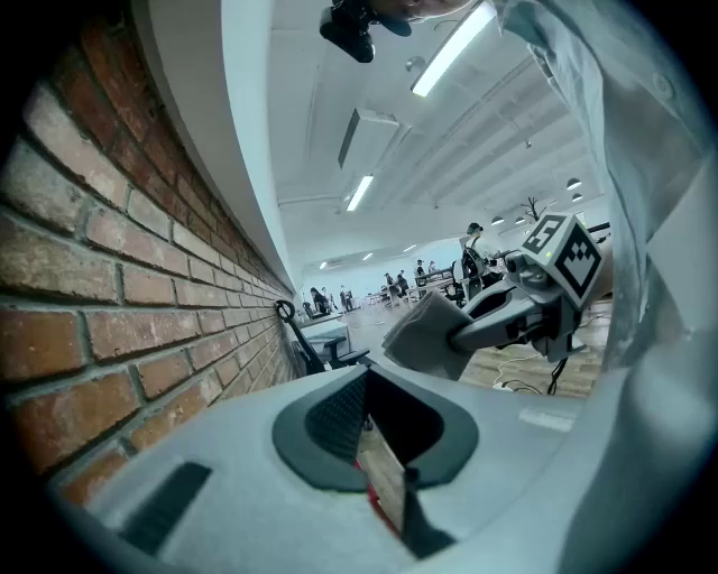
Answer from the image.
checking depth order, the spot at pixel (x=340, y=212) or the spot at pixel (x=434, y=323) nearer the camera? Format: JSON
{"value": "spot at pixel (x=434, y=323)"}

What's the 3D distance the spot at pixel (x=442, y=251) to the spot at pixel (x=376, y=178), in m? Format: JSON
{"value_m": 3.35}

Give the depth of the spot at pixel (x=343, y=149) relative to the camera. (Unit: m) Format: JSON
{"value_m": 2.06}

Judge whether the spot at pixel (x=376, y=178) lies more than 8 metres away from the camera. Format: JSON
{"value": false}

Please report the distance between the lens and the spot at pixel (x=442, y=251). (Unit: m) Format: JSON
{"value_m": 5.27}

Quick one: depth of the spot at pixel (x=450, y=389), in m? Format: JSON
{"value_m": 0.07}

Guess how far the spot at pixel (x=296, y=203) is from the lens. (Unit: m) Format: JSON
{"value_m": 2.98}

